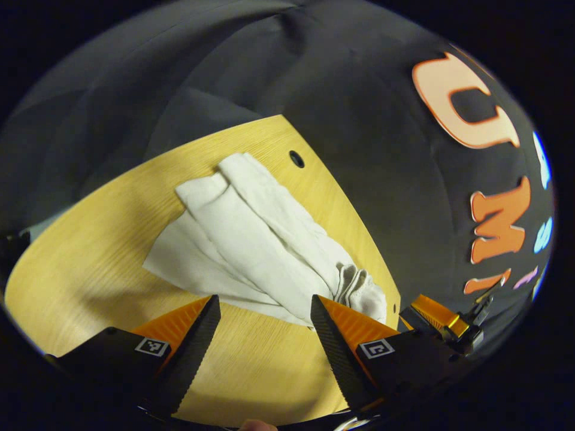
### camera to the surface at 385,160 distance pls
The depth is 48.8 centimetres.

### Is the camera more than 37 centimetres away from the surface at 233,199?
no

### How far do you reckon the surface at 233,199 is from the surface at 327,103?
Estimated: 41.9 centimetres.

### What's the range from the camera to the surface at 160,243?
16.5 centimetres from the camera.

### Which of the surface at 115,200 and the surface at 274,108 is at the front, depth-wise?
The surface at 115,200 is closest.

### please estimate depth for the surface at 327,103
43.7 centimetres, roughly.

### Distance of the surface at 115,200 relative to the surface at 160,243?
About 7.6 centimetres apart.

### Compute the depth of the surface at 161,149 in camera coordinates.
Roughly 46.2 centimetres.

